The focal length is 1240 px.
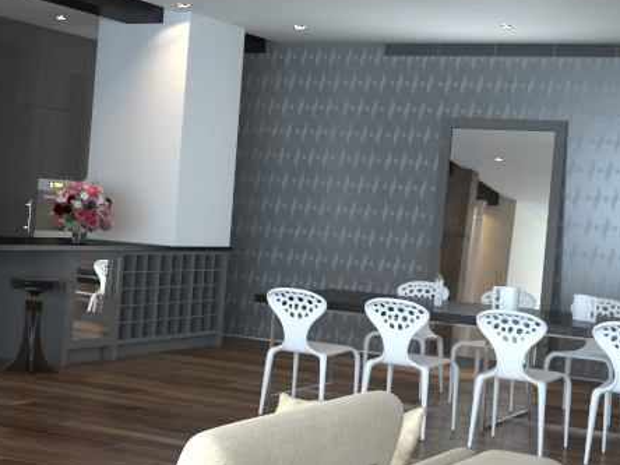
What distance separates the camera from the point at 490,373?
7.34 meters

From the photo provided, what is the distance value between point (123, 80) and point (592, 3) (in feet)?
14.2

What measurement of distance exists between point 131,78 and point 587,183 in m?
4.18

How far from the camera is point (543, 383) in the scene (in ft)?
23.7

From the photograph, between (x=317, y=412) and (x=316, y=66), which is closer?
(x=317, y=412)

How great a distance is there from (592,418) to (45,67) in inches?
296

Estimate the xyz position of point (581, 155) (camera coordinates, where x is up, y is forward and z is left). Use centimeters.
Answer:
(69, 1101, -244)

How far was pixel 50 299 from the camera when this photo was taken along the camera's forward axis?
384 inches

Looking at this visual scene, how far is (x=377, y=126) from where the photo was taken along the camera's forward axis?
471 inches

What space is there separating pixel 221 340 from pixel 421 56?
329 cm

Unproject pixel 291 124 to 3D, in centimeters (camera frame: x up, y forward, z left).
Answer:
(108, 1240, 19)

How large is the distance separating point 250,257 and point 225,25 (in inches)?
98.6

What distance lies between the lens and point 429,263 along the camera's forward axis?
454 inches

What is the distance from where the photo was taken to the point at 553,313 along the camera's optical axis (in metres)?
8.62

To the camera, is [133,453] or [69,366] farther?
[69,366]

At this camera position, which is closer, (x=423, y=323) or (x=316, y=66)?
(x=423, y=323)

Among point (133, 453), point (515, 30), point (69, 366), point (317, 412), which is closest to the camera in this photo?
point (317, 412)

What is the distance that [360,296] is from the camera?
903cm

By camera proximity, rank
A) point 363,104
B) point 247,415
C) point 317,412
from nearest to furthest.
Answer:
1. point 317,412
2. point 247,415
3. point 363,104

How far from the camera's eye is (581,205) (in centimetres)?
1101

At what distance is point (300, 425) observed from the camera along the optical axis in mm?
2398

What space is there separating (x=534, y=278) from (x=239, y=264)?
315cm

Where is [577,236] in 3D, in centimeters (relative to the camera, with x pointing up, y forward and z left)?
(-4, 1102, -239)
